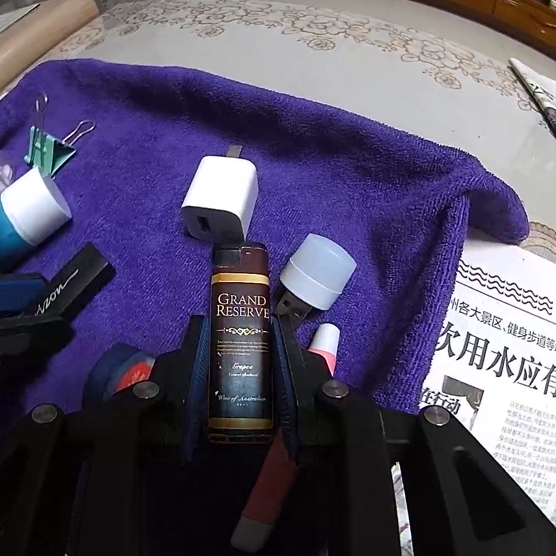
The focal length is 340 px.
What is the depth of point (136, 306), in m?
0.139
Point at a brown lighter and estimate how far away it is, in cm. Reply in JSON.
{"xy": [240, 379], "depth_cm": 10.7}
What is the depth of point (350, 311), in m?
0.126
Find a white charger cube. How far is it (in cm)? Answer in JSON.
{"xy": [222, 192], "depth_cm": 13.1}
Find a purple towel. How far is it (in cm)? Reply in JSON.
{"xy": [395, 197], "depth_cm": 13.7}
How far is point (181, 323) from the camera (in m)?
0.132
